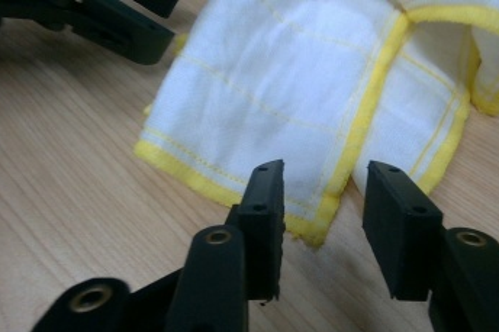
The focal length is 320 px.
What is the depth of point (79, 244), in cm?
12.8
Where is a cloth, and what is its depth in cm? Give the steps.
Pixel: (292, 93)
Endpoints: (145, 123), (464, 123)
Size in pixels = 464 - 145 = 319 px
Real size ≈ 14.8 cm
Distance from the camera = focal length * real size / size in pixels = 320 * 14.8 / 319 = 14.8 cm
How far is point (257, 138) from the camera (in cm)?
14.1
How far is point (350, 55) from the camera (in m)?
0.15
